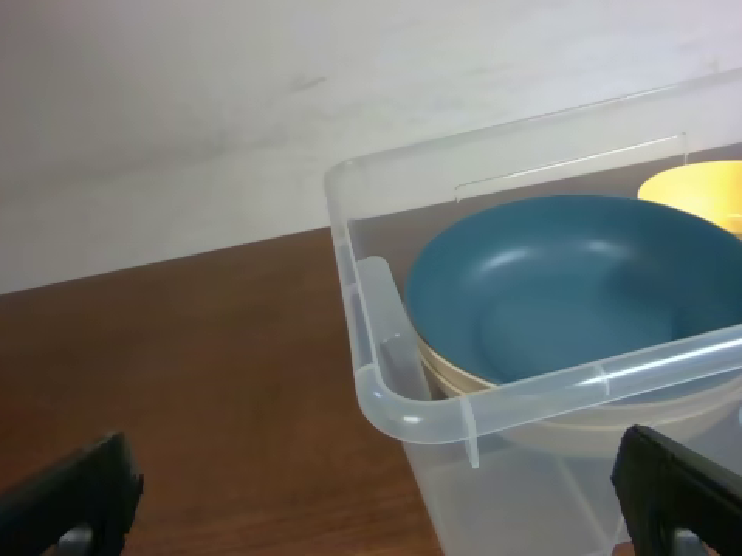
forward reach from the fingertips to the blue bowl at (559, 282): 262 mm
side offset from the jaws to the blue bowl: right: 132 mm
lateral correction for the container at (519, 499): right
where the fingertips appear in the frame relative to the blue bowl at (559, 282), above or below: below
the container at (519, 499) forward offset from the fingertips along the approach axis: 111 mm
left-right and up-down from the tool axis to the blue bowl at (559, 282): right: 132 mm, then down: 94 mm
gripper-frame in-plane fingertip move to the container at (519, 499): right: 72 mm, then down: 144 mm
